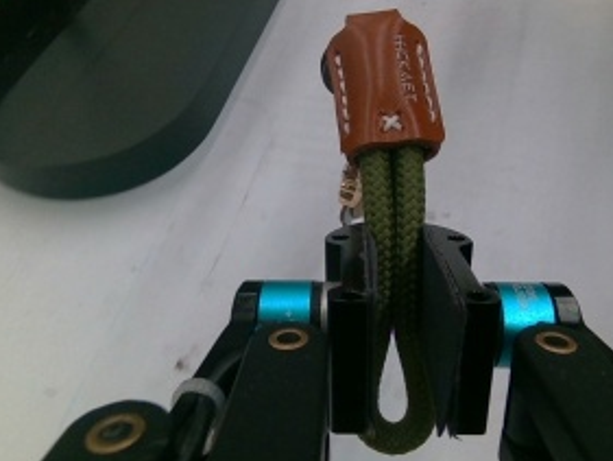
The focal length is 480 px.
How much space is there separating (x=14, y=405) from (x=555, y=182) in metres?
0.29

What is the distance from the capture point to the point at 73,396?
0.21 metres

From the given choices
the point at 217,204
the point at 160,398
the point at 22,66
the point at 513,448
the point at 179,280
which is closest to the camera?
the point at 513,448

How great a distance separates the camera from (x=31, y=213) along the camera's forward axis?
0.27m

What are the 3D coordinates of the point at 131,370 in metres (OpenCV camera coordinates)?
(-0.078, 0.063, 0.219)

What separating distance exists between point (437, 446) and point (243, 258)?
0.13m

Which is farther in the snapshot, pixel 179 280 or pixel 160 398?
pixel 179 280

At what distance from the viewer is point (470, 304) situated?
0.224 ft

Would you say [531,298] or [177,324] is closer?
[531,298]

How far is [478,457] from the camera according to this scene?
0.625ft

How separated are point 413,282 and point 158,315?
171 mm

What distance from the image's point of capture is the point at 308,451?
0.05 m

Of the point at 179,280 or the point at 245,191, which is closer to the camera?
the point at 179,280

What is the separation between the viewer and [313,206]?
260 millimetres

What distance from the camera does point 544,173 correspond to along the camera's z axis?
0.26 metres

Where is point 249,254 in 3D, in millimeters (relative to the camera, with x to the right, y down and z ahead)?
(-28, 12, 246)

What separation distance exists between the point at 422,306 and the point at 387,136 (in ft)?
0.11

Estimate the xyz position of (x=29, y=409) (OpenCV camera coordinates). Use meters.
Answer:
(-0.119, 0.078, 0.213)

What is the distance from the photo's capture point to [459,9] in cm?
34.3

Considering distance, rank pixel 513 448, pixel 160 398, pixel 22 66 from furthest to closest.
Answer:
pixel 22 66, pixel 160 398, pixel 513 448

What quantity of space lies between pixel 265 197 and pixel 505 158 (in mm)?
141

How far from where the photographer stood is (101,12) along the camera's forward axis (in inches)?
13.92

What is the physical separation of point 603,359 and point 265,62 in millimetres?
298
